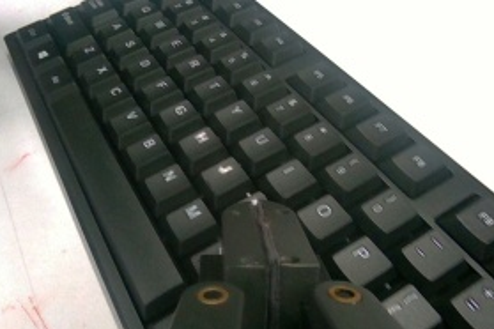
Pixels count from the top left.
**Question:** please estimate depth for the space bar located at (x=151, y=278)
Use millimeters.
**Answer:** 124mm

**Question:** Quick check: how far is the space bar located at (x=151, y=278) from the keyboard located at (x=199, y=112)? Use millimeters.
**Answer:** 78mm

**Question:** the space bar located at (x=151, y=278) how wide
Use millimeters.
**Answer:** 15mm

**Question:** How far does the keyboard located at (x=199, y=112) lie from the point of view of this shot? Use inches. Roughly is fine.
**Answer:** 7in

